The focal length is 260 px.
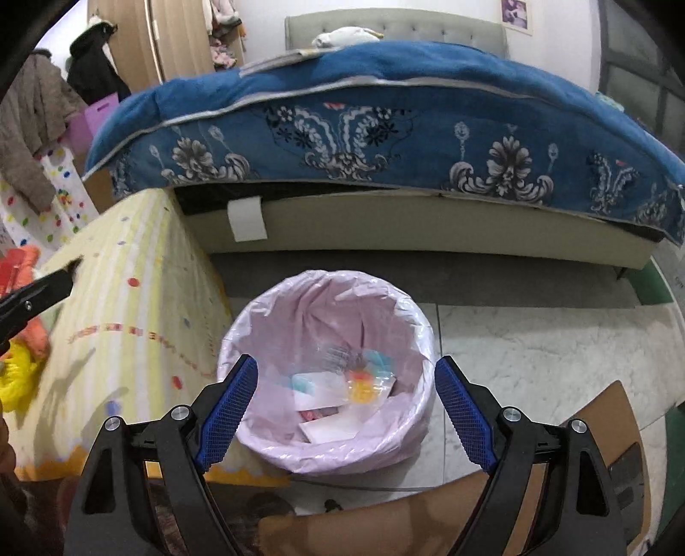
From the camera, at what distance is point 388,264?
2.510ft

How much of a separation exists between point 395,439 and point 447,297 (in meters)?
0.51

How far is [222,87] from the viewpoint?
12.24 inches

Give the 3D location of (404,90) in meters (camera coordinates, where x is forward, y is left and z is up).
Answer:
(0.303, -0.087, 0.300)

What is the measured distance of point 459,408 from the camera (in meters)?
0.09

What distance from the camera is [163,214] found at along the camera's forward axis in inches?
15.09

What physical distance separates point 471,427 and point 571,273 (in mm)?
974

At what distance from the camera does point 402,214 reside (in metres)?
0.53

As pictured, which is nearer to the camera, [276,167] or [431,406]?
[431,406]

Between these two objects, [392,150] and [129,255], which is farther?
[392,150]

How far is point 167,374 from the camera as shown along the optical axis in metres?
0.20

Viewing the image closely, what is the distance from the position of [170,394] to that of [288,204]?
438mm

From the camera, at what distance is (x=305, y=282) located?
38.3 cm

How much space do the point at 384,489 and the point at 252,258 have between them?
29.49 inches

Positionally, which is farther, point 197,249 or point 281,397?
point 197,249

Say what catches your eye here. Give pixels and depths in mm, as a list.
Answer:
- pink liner [397,308]: 345 mm
- blue patterned blanket [385,128]: 359 mm

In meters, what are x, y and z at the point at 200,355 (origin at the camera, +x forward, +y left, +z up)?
(0.301, 0.190, -0.085)

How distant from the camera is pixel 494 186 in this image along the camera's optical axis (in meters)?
0.41
